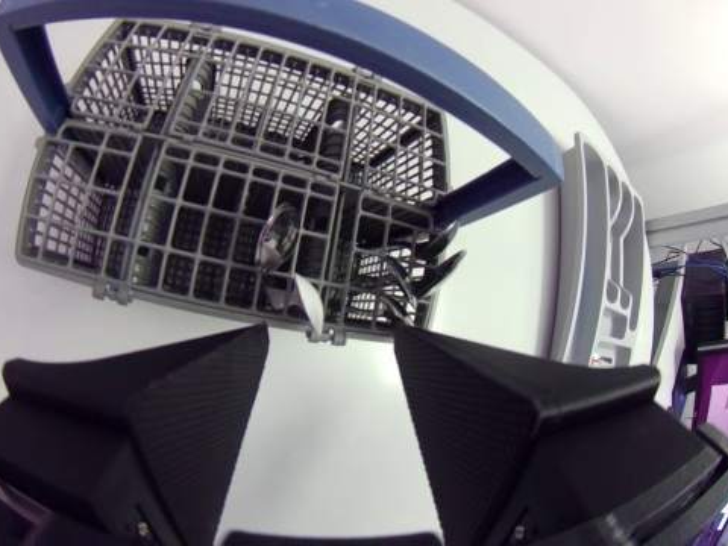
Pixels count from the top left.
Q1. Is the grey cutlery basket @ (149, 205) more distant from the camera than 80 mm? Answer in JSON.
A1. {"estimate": true}

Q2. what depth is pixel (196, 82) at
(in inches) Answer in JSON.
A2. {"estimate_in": 5.8}

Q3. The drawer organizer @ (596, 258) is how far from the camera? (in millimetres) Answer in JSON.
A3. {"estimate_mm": 433}

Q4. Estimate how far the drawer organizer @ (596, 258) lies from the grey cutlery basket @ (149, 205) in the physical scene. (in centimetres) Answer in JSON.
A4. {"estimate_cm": 54.1}

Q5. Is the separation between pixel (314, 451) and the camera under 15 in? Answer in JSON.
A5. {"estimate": true}

